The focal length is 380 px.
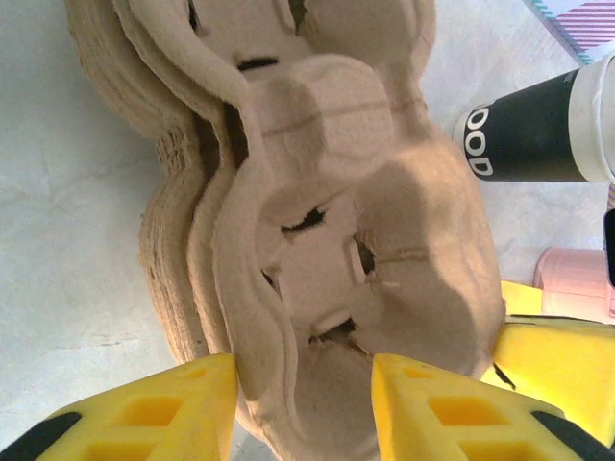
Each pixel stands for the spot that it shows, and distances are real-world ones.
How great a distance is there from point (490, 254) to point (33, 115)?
0.641 feet

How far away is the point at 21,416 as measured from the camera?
16.0cm

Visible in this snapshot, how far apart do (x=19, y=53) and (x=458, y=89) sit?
1.021ft

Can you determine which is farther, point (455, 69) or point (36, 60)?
point (455, 69)

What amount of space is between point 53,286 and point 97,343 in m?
0.033

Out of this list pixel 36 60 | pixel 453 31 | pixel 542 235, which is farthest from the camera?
pixel 542 235

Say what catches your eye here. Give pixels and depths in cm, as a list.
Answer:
- top carrier (336, 221): 13.4 cm
- lidless black cup (528, 130): 26.7 cm

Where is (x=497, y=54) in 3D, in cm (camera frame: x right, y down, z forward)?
(18.9, -17.2, 36.2)

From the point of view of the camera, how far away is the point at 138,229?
0.184 meters

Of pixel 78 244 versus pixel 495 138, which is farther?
pixel 495 138

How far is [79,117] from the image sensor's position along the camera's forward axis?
16.9 centimetres

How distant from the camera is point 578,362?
4.70 inches

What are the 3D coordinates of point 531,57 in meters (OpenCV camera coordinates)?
(0.246, -0.187, 0.400)

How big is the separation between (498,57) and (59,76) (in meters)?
0.372

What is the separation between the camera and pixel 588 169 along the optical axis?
0.817 ft

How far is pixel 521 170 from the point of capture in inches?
11.35

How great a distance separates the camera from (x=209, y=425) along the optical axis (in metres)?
0.068

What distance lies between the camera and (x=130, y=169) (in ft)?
0.597
